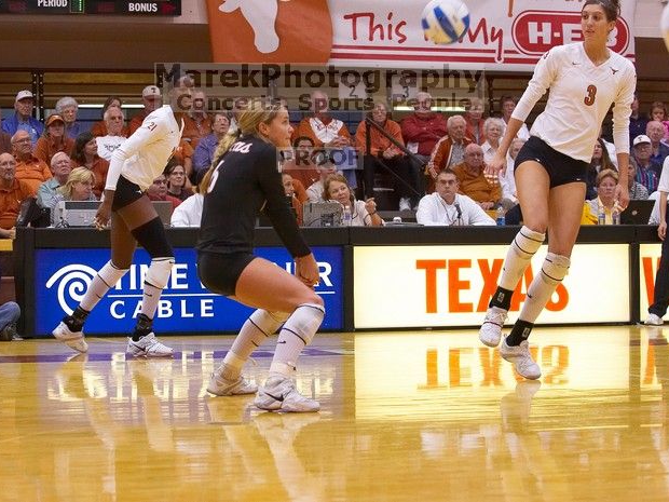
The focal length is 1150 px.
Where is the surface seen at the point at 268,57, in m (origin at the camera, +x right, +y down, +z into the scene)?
(-0.86, -2.52, 14.98)

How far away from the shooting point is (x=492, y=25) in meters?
15.9

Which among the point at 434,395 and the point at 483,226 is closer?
the point at 434,395

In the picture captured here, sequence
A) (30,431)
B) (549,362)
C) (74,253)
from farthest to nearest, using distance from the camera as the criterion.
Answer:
(74,253) > (549,362) > (30,431)

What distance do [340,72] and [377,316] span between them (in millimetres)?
6068

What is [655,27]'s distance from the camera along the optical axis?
1710cm

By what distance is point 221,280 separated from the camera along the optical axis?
18.7 feet

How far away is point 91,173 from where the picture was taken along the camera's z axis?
1175 centimetres

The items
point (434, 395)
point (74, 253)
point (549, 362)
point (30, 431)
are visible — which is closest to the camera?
point (30, 431)

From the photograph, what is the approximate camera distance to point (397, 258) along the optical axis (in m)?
11.5

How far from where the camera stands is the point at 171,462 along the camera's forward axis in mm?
4227

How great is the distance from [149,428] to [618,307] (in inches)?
312

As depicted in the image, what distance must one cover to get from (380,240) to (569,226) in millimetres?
4640

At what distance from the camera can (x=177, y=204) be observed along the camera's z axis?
12.6 m

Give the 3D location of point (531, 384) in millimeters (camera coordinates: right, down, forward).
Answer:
(1131, 768, 6621)

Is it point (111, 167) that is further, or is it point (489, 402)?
point (111, 167)

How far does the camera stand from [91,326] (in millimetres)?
11103

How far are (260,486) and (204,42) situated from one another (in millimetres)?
14730

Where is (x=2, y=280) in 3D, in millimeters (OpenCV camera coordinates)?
(-3364, 295, 11621)

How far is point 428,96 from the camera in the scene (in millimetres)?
15870

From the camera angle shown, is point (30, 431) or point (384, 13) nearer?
point (30, 431)

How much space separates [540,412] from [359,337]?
5.34 metres

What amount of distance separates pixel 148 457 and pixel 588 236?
838 cm
